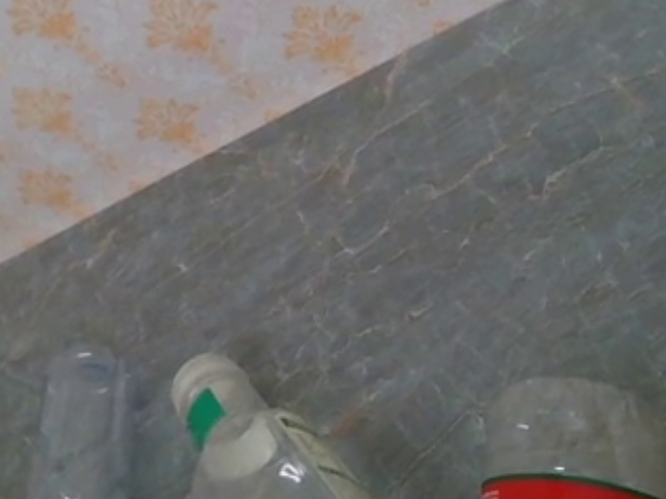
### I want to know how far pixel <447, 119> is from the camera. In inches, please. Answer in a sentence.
Relative to the camera, pixel <447, 119> sits at a depth of 19.2 in.

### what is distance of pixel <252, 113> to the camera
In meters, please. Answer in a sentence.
The z-distance from the camera to pixel <252, 113> is 0.603 m.

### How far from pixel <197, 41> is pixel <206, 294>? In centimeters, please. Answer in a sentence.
The distance separating pixel <206, 294> and pixel <197, 41> is roughly 17.2 cm.

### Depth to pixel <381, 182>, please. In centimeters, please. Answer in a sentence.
Pixel <381, 182> has a depth from the camera of 49.4 cm.

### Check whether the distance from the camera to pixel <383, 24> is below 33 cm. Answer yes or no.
no

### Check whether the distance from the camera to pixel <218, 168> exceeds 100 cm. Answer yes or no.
no

